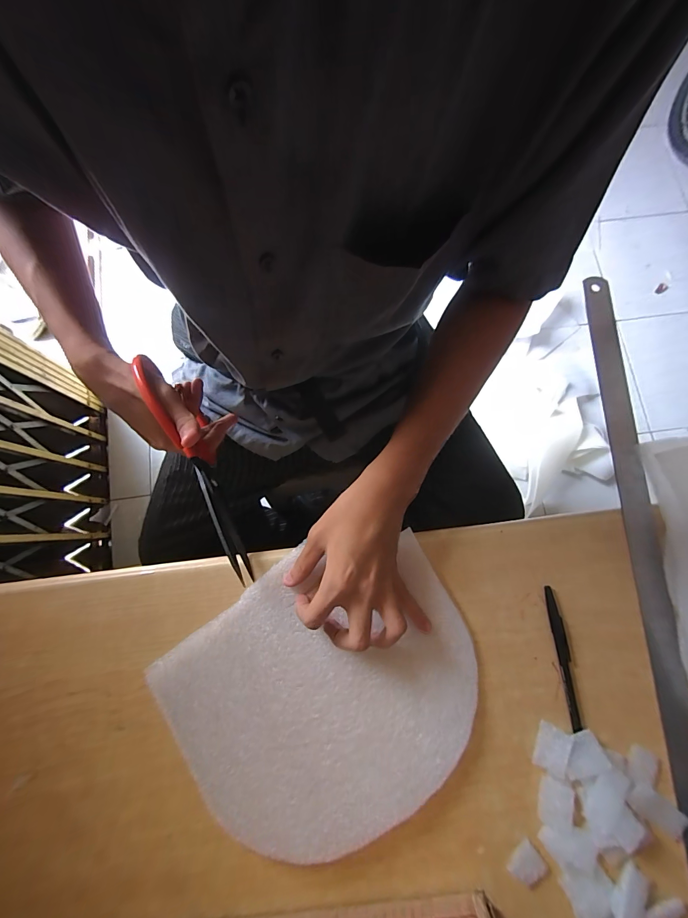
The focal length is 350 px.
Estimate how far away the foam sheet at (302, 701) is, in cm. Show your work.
Edge pixels: (193, 778), (463, 619)
True size ≈ 27.4 cm
Apparent size = sqrt((463 - 193)^2 + (778 - 619)^2) = 313 px
Depth = focal length * true size / apparent size = 350 * 27.4 / 313 = 30.6 cm
